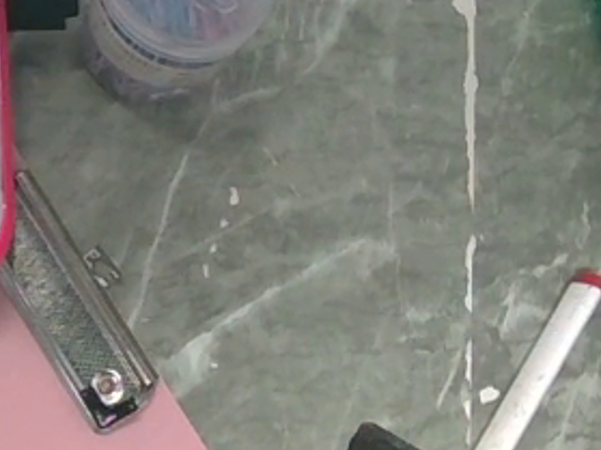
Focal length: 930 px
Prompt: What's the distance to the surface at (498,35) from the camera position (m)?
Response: 0.420

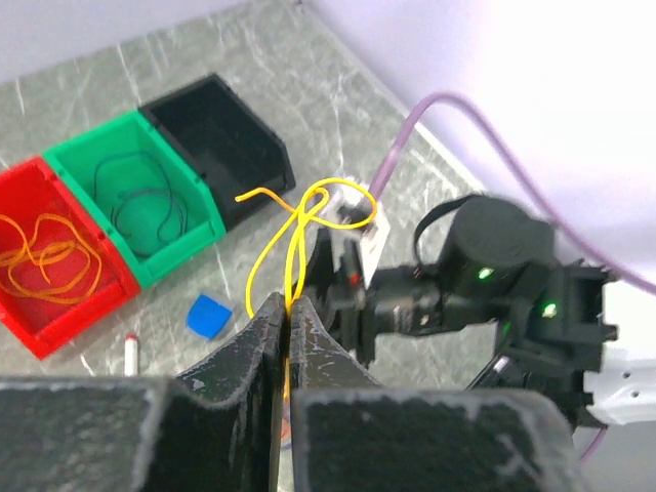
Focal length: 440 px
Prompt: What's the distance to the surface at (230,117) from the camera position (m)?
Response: 0.604

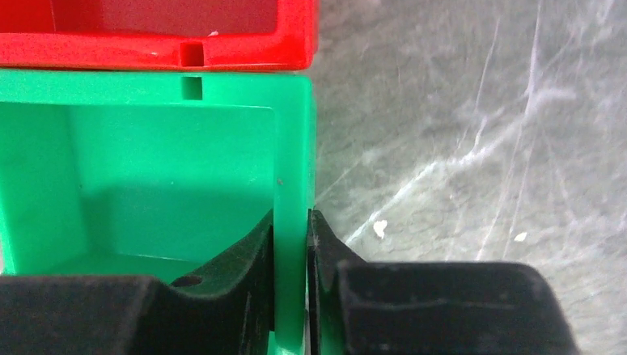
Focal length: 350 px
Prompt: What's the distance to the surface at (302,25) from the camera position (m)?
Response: 0.100

